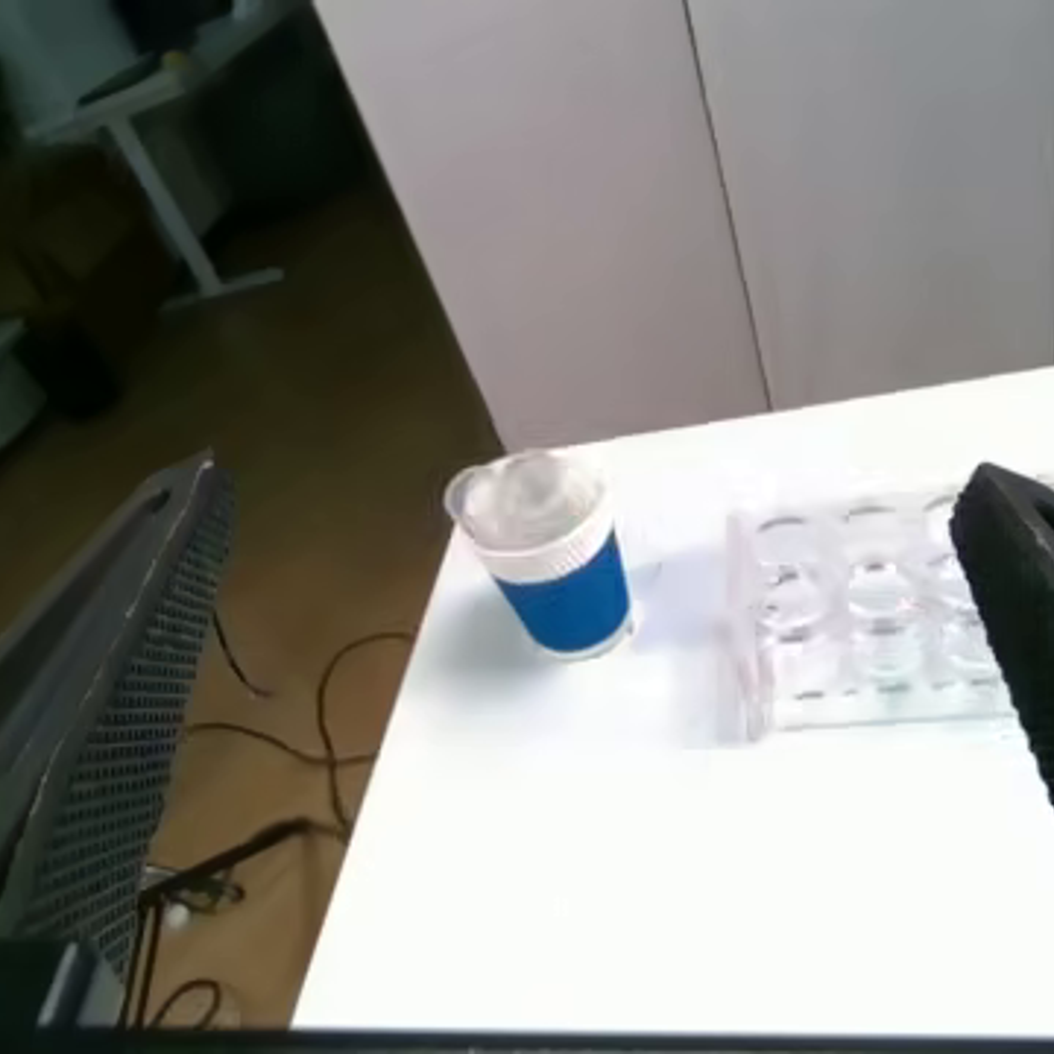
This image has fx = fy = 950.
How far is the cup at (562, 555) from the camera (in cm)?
51.1
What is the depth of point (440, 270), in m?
1.223
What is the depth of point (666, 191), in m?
1.214
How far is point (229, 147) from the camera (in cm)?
377.8
